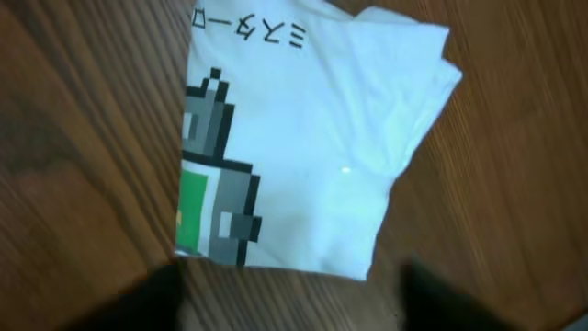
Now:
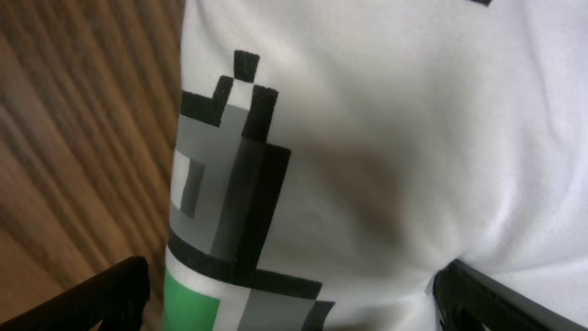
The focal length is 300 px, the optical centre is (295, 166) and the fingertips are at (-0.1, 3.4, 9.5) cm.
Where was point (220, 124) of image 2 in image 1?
[205, 97]
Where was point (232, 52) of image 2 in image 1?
[210, 68]
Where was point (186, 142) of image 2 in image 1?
[190, 106]
